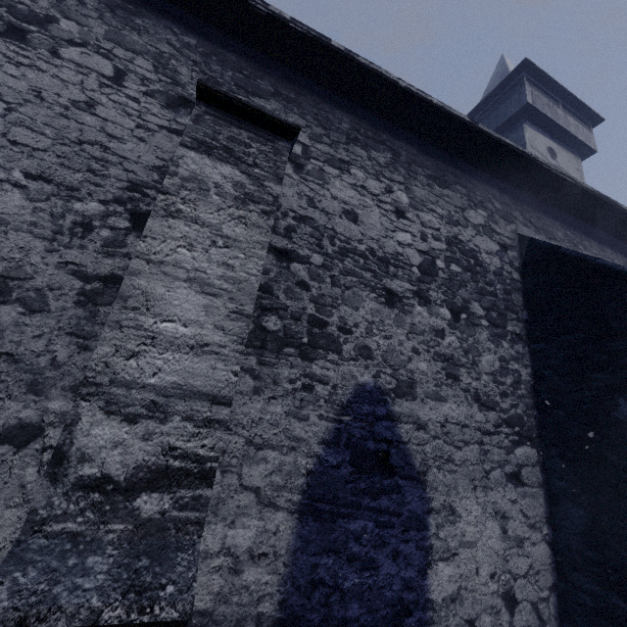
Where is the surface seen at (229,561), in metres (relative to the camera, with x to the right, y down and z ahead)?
(-0.58, 1.71, 2.16)

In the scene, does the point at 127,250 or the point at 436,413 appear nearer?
the point at 127,250

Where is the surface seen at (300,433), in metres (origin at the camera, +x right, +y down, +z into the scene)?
(-0.11, 0.99, 2.59)

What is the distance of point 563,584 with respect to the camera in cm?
311

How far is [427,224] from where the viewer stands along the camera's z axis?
154 inches

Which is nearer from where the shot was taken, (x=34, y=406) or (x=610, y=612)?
(x=34, y=406)

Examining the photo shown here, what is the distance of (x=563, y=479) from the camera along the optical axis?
3326 mm

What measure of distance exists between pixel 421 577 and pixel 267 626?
4.34ft

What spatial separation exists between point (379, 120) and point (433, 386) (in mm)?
3418

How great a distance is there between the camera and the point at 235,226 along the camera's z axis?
179 cm

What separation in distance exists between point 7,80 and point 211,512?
3.67 meters

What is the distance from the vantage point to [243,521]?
2.26 meters

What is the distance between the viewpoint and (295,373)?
8.91 ft

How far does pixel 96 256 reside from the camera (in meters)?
2.38

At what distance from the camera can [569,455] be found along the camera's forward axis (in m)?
3.33

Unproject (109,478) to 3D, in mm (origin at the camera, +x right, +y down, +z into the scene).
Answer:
(-788, 637, 1210)

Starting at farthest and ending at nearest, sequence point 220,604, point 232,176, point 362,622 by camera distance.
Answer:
point 362,622, point 220,604, point 232,176

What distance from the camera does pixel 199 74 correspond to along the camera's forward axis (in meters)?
3.21

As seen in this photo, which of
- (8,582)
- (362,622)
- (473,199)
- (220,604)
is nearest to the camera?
(8,582)

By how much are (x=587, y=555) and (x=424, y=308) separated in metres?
2.79

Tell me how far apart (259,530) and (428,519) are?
155 cm

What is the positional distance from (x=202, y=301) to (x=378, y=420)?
205cm

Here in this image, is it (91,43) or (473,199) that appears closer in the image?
(91,43)
